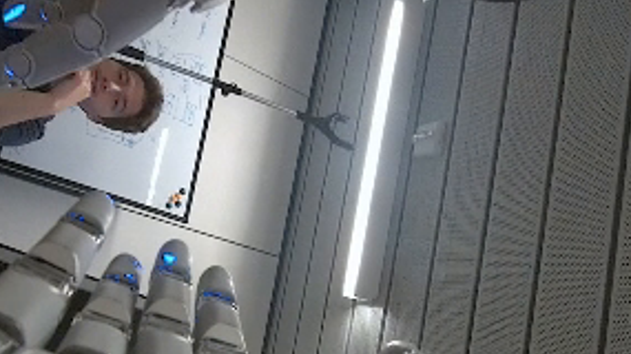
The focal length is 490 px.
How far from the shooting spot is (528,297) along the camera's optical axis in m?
1.52

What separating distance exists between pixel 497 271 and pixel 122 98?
123.6cm

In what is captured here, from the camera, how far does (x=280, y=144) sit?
9.087ft

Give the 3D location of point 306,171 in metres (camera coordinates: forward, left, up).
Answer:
(2.726, 0.061, 0.010)

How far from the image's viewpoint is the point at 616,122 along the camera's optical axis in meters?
1.51

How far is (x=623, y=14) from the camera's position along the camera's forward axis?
1615 millimetres

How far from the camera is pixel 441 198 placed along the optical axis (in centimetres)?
192.4

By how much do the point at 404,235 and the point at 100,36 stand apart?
187.2 cm

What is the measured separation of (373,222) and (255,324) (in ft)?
3.09

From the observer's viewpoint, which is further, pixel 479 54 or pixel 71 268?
pixel 479 54

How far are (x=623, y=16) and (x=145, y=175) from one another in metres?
1.73

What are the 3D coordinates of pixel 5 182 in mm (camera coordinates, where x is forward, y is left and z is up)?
(1982, 1324, -22)

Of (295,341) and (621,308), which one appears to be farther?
(295,341)

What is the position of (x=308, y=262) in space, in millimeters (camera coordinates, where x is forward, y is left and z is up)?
(2462, 41, -409)

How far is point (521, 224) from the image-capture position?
5.341 feet

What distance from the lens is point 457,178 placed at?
189.3 cm

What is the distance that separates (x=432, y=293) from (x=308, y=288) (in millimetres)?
763

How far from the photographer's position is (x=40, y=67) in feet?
0.70

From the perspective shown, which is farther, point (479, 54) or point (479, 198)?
point (479, 54)

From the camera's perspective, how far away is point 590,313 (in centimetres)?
137.3

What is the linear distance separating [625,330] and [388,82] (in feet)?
4.05

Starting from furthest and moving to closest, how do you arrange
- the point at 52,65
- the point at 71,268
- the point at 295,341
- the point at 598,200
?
the point at 295,341 > the point at 598,200 > the point at 52,65 > the point at 71,268

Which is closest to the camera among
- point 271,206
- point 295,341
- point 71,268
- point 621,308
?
point 71,268
